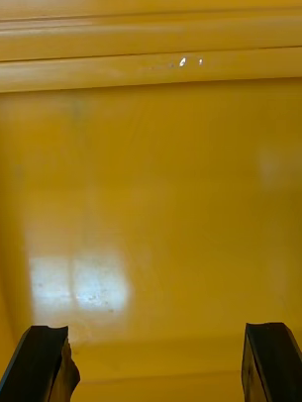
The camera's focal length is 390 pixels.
What's the camera depth reading for the bare yellow bin at (x=180, y=194)? Answer in a sentence.
The camera sees the bare yellow bin at (x=180, y=194) at a depth of 11 inches.
Camera-to-pixel (x=241, y=48) range? Answer in a sentence.
Seen from the camera, pixel (x=241, y=48) lies at a depth of 7 inches.
How far back from the lens is pixel (x=229, y=46)? Tell me briefly.
The photo places pixel (x=229, y=46) at a depth of 7 inches.
Report the depth value at pixel (x=197, y=296). Answer in a sentence.
Relative to the camera, pixel (x=197, y=296) sits at a depth of 13 inches.
In terms of depth, which comes first from the camera: pixel (x=143, y=179) or pixel (x=100, y=374)? Answer in a sentence.
Measured from the camera, the closer of pixel (x=143, y=179) and pixel (x=100, y=374) is pixel (x=143, y=179).
Estimate how far from the lens pixel (x=66, y=246) is. Answer in a sentence.
Relative to the camera, pixel (x=66, y=246) sits at a depth of 12 inches.
Less than 6.3 inches between the lens and pixel (x=271, y=155)? Write 1 for yes and 0 for no.
0
